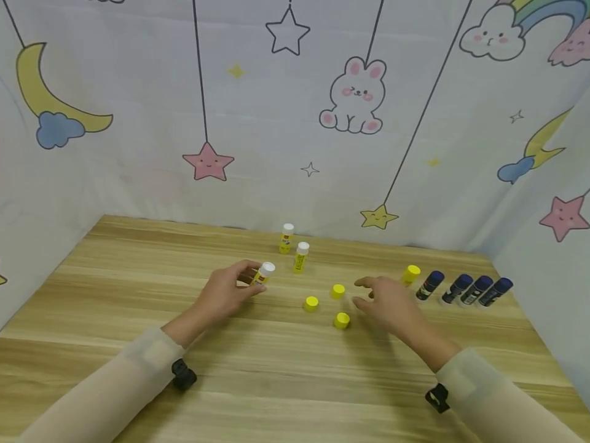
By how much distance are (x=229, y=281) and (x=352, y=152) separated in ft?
1.208

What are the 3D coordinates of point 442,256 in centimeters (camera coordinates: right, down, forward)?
(37.8, 9.9, 78.6)

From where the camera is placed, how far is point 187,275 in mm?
638

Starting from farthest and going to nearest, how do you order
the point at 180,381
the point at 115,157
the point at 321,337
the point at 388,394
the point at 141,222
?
the point at 141,222 > the point at 115,157 > the point at 321,337 > the point at 388,394 > the point at 180,381

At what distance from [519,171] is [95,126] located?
0.888 m

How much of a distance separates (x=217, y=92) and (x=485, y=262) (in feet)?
2.544

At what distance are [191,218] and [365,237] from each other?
44.3cm

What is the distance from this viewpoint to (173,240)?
0.707 meters

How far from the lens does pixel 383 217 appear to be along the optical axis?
0.720 meters

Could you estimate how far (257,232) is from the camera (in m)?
0.766

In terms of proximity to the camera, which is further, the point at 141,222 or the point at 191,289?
the point at 141,222

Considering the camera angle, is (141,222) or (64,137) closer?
(64,137)

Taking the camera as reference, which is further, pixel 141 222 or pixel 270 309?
pixel 141 222

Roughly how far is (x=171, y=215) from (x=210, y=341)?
0.370m

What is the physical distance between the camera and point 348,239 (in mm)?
783

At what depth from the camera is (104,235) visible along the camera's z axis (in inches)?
26.97

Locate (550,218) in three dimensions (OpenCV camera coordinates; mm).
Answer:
(521, -8, 630)

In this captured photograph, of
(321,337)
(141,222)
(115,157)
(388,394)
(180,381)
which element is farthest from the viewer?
(141,222)

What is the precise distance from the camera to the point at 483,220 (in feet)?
2.409

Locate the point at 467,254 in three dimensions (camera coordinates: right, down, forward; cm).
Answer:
(45.2, 9.5, 80.5)

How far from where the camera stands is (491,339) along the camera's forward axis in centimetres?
61.3

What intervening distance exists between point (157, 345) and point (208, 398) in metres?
0.143

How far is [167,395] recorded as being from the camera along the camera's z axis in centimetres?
44.5
